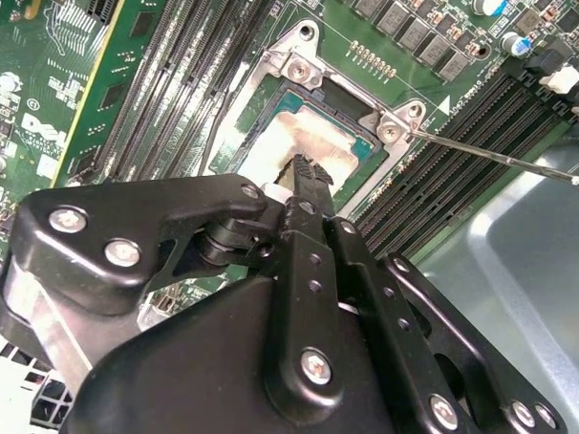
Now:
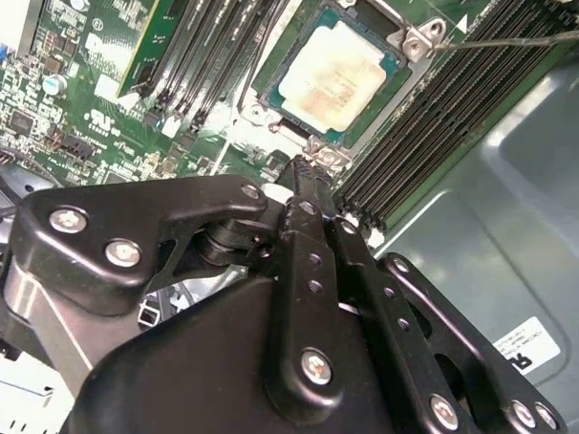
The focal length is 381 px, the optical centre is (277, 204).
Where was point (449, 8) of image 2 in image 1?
[429, 89]
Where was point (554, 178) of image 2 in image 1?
[545, 291]
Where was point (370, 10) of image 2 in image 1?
[338, 92]
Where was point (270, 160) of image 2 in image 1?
hidden
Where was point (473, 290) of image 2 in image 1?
hidden
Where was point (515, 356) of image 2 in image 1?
out of view
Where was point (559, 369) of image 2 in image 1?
out of view
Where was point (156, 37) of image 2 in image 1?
[91, 129]
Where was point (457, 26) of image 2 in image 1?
[438, 107]
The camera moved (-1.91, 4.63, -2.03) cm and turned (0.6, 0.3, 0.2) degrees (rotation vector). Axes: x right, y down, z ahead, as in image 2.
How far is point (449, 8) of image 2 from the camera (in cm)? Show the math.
Same point in image 1: (429, 89)
Lens distortion: small
Without the rotation = (429, 89) rotated by (-0.6, -0.3, -0.2) degrees = (426, 93)
Shift in y = 93 - 8 = 85 px
Pixels from centre = 93 - 204 = -111 px
Depth = (focal length * move down - pixels from centre * move ahead) / shift = (381 * 4.63 - (-111) * (-2.03)) / 85 = (1764.03 - 225.33) / 85 = 1538.7 / 85 = 18.1 cm
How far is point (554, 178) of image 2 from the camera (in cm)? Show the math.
Same point in image 1: (545, 291)
Lens distortion: small
Without the rotation = (545, 291) rotated by (-0.6, -0.3, -0.2) degrees = (543, 294)
Shift in y = 294 - 178 = 116 px
Pixels from centre = 294 - 204 = 90 px
Depth = (focal length * move down - pixels from centre * move ahead) / shift = (381 * 4.63 - 90 * (-2.03)) / 116 = (1764.03 - (-182.7)) / 116 = 1946.73 / 116 = 16.8 cm
